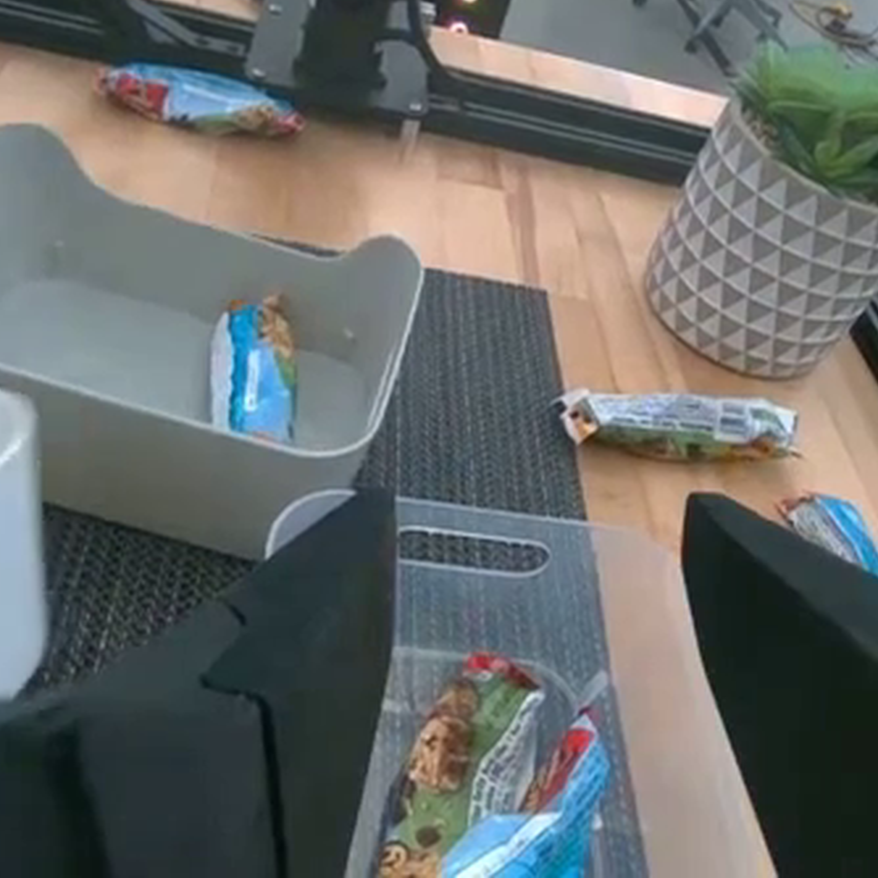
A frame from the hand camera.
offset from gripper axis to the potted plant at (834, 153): Right by 0.18 m and up by 0.02 m
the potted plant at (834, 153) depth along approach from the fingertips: 0.36 m
